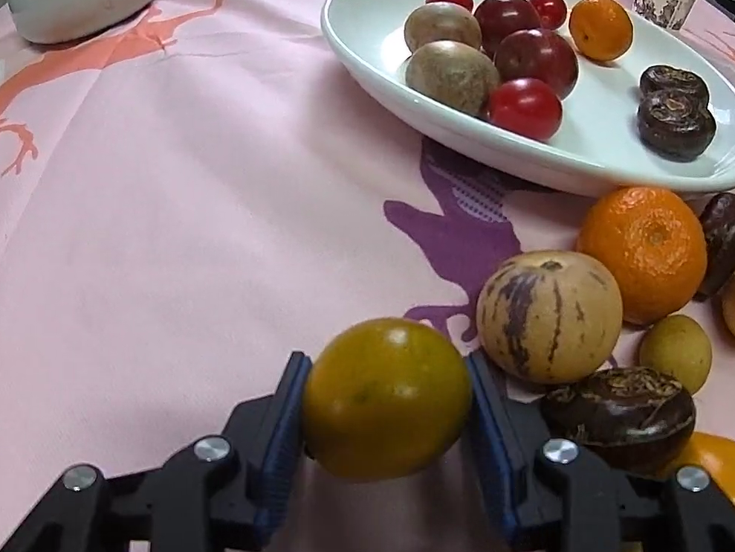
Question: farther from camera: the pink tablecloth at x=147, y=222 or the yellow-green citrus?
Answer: The pink tablecloth

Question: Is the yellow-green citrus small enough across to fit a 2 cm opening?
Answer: No

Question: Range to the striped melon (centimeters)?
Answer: 10.6 cm

